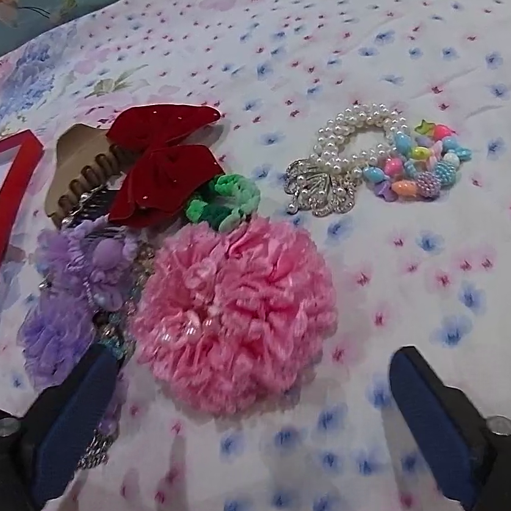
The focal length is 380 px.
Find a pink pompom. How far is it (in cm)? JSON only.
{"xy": [237, 309], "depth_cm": 14.4}
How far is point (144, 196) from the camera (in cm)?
22.8
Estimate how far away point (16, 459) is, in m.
0.062
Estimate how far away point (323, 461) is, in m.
0.130
